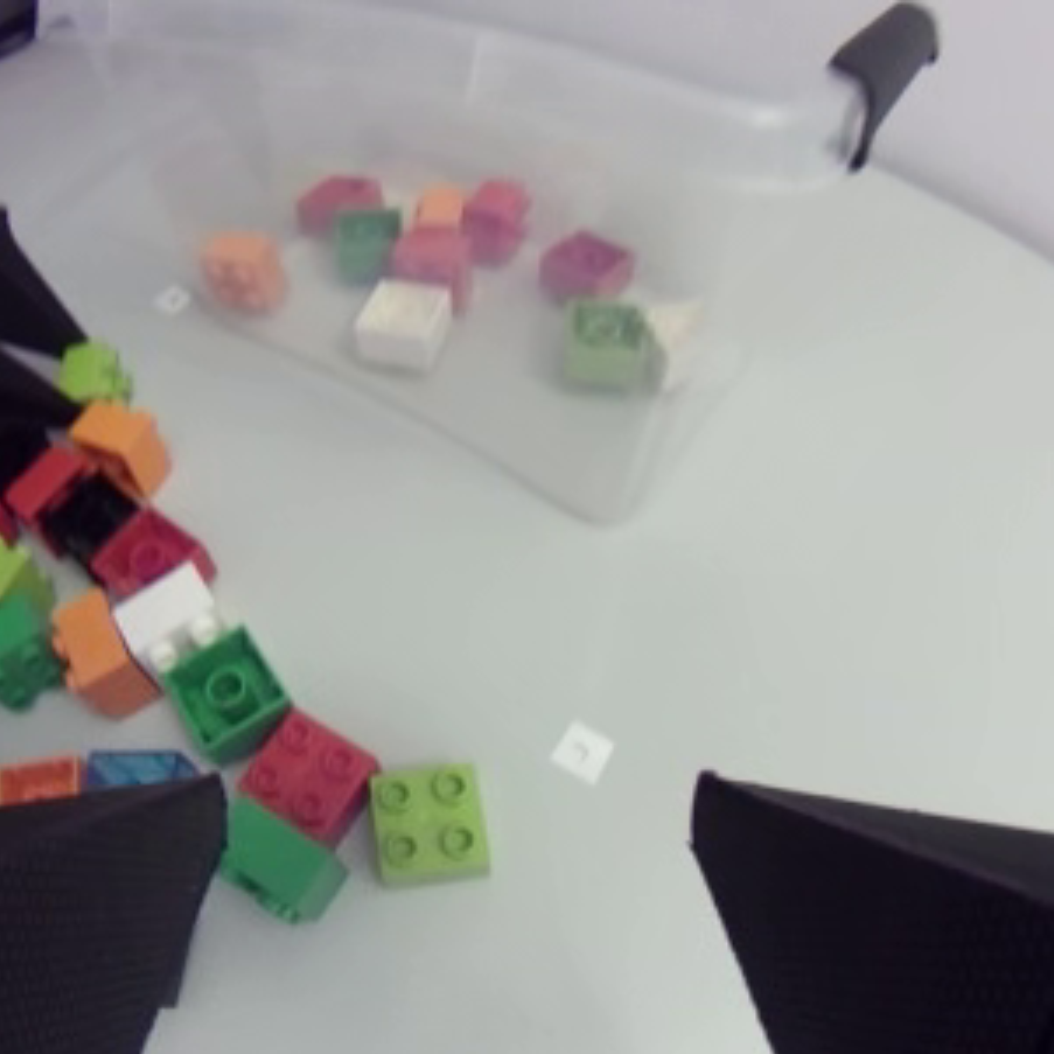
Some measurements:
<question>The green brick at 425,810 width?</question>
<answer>around 3 cm</answer>
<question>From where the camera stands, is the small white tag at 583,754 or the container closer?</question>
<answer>the container</answer>
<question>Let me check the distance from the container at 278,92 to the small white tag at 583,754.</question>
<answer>around 22 cm</answer>
